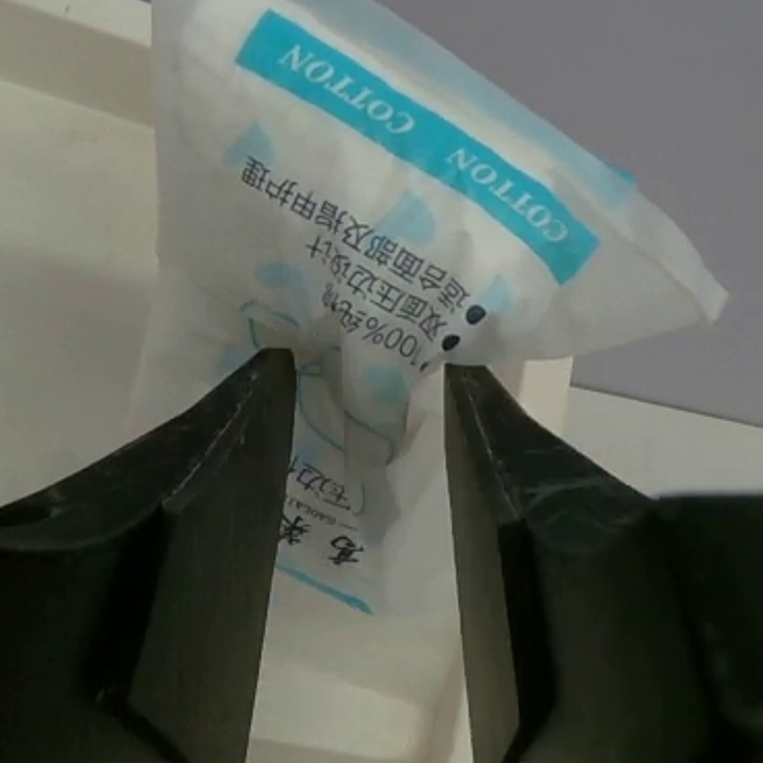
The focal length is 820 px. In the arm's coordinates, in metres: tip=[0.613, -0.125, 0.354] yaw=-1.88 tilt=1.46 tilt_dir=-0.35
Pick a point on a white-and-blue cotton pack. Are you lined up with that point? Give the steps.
White-and-blue cotton pack: at (370, 187)
Spot straight below the gripper: (365, 369)
Error right in the image ~ -0.009 m
Error up in the image ~ 0.012 m
Image right, in the arm's axes = (cos(yaw), sin(yaw)) = (cos(-1.88), sin(-1.88)) = (-0.304, -0.953)
Image up, in the arm's axes = (-sin(yaw), cos(yaw)) = (0.953, -0.304)
Move = error right * image right + error up * image up = -0.009 * (-0.304, -0.953) + 0.012 * (0.953, -0.304) = (0.014, 0.005) m
Goal = tip + move = (0.613, -0.125) + (0.014, 0.005) = (0.627, -0.120) m
Length of the move = sqrt(0.014**2 + 0.005**2) = 0.015 m
Lined up (within 0.02 m)? 0.015 < 0.02, so yes
